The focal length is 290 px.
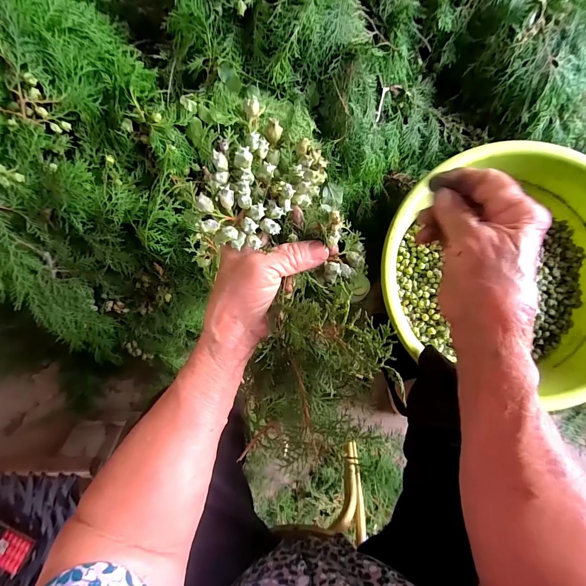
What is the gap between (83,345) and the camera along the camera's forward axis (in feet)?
1.871

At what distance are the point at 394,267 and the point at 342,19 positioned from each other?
361 millimetres

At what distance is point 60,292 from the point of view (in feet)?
1.649

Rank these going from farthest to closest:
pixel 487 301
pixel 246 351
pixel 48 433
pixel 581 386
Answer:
pixel 48 433 → pixel 581 386 → pixel 246 351 → pixel 487 301

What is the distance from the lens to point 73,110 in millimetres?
442

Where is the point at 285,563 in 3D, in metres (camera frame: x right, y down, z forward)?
(-0.008, 0.267, 0.290)

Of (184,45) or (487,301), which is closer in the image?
(487,301)

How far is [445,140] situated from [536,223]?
53.4cm

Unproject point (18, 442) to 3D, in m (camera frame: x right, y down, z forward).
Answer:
(-0.653, 0.355, 0.701)

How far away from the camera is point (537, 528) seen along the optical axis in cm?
17.8

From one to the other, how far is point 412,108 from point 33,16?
60.3cm

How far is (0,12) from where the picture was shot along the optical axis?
1.230 feet

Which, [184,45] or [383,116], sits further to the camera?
[383,116]

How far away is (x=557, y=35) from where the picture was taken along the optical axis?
0.513 meters

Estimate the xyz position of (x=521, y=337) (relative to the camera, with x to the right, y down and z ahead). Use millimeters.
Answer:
(138, 27, 178)

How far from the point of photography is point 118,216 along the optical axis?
449 millimetres

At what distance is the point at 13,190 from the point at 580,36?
96.7cm

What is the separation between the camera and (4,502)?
474 mm

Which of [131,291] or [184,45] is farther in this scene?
[131,291]

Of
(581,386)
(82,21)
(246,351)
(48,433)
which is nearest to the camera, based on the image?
(246,351)

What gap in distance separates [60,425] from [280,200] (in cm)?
81.2

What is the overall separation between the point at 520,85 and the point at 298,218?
1.977 feet

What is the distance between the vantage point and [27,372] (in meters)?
0.755
